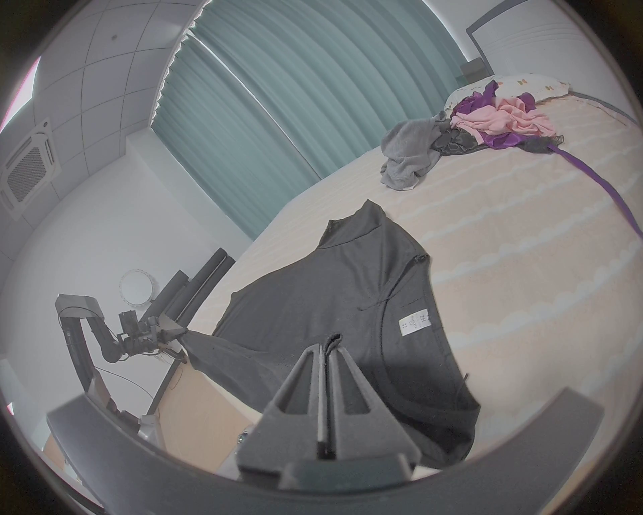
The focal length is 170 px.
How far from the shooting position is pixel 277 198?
208.3cm

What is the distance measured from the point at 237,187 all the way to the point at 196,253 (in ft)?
3.528

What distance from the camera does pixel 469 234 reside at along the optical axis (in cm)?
18.0

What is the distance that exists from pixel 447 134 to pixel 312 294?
532 mm

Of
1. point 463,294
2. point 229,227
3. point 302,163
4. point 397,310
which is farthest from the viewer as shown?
point 229,227

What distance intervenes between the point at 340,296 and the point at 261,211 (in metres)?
2.342

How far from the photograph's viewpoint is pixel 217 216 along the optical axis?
2367 mm

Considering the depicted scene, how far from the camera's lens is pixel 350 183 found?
70.3 centimetres

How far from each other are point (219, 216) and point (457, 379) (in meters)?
2.935

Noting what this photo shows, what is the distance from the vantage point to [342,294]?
25.4 centimetres

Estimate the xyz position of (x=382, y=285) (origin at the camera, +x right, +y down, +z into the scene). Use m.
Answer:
(0.080, 0.036, 0.217)

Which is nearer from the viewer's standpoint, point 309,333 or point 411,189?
point 309,333

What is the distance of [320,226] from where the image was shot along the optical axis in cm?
53.5

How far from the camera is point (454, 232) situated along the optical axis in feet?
0.648

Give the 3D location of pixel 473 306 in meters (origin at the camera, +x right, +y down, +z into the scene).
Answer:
(0.143, 0.046, 0.128)

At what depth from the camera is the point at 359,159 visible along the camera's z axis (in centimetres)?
108.1

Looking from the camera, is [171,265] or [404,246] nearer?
[404,246]

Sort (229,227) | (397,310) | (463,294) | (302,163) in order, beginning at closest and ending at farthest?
(463,294), (397,310), (302,163), (229,227)

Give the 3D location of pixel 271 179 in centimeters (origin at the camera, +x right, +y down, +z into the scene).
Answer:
(-59.2, -92.4, 190.4)

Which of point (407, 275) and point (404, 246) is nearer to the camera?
point (407, 275)

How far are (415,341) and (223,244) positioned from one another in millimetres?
2770

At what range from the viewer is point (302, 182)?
71.79 inches

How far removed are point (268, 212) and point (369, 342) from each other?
2364 millimetres
